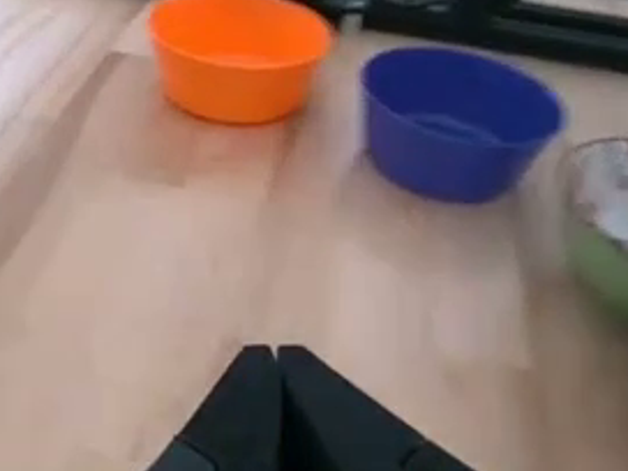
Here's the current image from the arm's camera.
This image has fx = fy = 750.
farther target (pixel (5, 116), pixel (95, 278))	Pixel (5, 116).
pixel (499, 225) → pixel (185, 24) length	24.6 cm.
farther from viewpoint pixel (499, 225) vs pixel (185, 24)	Pixel (185, 24).
